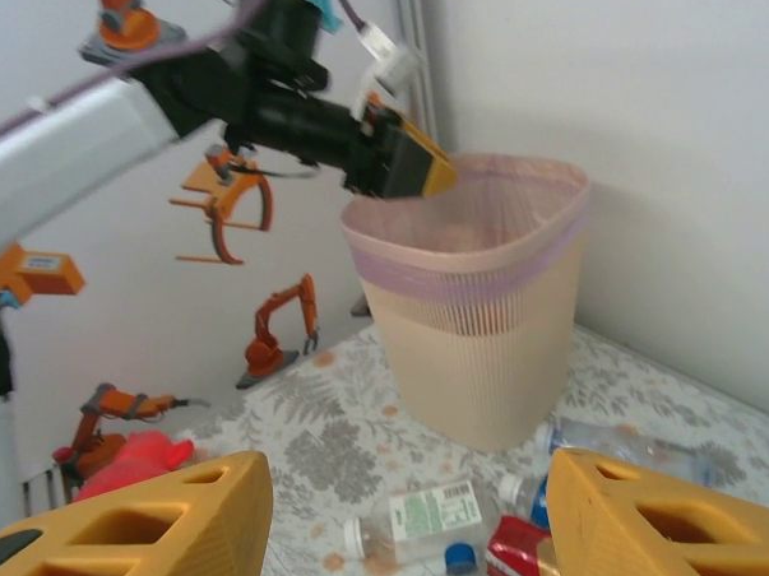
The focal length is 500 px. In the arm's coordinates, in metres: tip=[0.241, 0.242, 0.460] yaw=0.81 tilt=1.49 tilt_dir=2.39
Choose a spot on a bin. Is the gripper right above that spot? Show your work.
Bin: at (476, 319)
Going straight down, the gripper lands: below the picture
Error right in the picture ≈ 0.041 m
Error up in the picture ≈ 0.360 m
Picture right, in the arm's axes = (cos(yaw), sin(yaw)) = (cos(0.81), sin(0.81)) = (0.689, 0.724)
Picture up, in the arm's axes = (-sin(yaw), cos(yaw)) = (-0.724, 0.689)
Move = error right * picture right + error up * picture up = 0.041 * (0.689, 0.724) + 0.360 * (-0.724, 0.689) = (-0.232, 0.278) m
Goal = tip + move = (0.241, 0.242) + (-0.232, 0.278) = (0.009, 0.520) m
Length of the move = sqrt((-0.232)^2 + 0.278^2) = 0.362 m
Lined up (within 0.02 m)? 0.362 >= 0.02, so no
